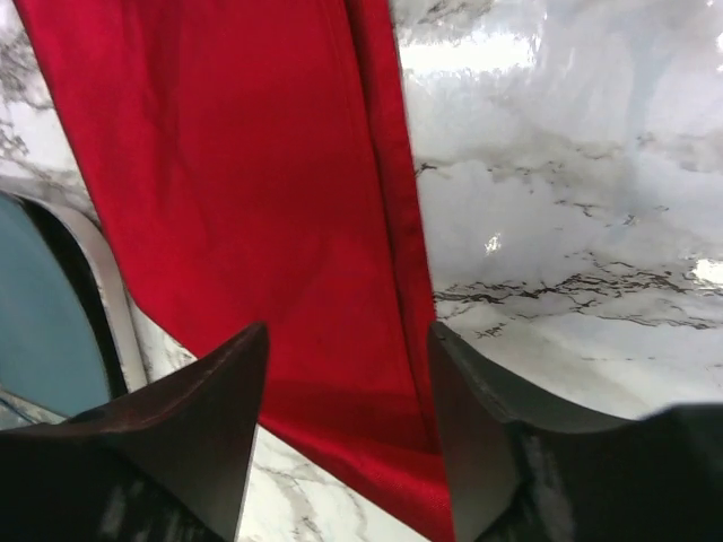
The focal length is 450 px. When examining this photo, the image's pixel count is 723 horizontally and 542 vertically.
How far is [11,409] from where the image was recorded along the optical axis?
41.4 centimetres

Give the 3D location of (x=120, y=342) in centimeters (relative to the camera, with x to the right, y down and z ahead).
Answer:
(-15.4, 4.4, 27.6)

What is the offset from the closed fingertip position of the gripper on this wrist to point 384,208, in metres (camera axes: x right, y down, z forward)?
(0.013, -0.044, 0.015)

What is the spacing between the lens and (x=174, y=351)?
0.930ft

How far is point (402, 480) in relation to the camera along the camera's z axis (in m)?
0.181

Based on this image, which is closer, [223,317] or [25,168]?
[223,317]

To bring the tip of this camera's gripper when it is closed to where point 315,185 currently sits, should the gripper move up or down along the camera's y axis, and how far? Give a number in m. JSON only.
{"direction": "up", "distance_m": 0.054}

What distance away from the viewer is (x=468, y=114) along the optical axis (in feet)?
0.455

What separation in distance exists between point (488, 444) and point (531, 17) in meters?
0.112

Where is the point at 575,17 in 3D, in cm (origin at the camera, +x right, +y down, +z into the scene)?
(5.6, -6.8, 11.6)

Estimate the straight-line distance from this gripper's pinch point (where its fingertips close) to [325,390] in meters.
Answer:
0.084

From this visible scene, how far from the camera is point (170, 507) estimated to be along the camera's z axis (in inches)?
2.90

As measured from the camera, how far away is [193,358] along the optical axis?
0.273m

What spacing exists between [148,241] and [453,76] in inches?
7.11

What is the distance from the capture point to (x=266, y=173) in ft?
0.612

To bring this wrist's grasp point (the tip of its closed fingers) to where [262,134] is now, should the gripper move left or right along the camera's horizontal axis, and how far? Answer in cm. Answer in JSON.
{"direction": "left", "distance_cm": 3.5}

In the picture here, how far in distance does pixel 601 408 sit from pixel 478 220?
0.079m

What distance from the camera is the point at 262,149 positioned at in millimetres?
183

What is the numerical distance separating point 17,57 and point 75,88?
6.0cm

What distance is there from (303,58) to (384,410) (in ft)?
0.498

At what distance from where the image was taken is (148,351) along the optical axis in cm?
29.8

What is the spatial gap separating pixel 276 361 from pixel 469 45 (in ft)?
0.566

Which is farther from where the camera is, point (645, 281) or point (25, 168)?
point (25, 168)

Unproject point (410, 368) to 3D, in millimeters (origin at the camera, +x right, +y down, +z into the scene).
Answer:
(20, 41, 190)

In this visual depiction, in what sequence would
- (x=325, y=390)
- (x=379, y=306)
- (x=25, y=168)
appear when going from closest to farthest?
(x=379, y=306) → (x=325, y=390) → (x=25, y=168)

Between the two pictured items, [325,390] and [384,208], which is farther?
[325,390]

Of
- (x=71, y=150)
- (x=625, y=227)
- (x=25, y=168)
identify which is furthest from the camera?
(x=25, y=168)
